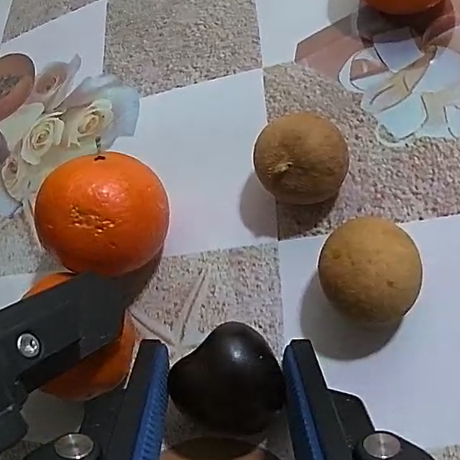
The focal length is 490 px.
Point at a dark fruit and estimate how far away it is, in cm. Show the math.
Pixel: (226, 379)
Opposite edges: (196, 346), (269, 428)
Span in the image = √((269 − 196)² + (428 − 346)²) = 110 px
True span ≈ 2.7 cm
Distance = focal length × true span ÷ span in the image = 490 × 2.7 ÷ 110 = 12.0 cm
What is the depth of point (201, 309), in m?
0.142
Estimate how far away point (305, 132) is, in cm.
12.1
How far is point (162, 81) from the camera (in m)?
0.173
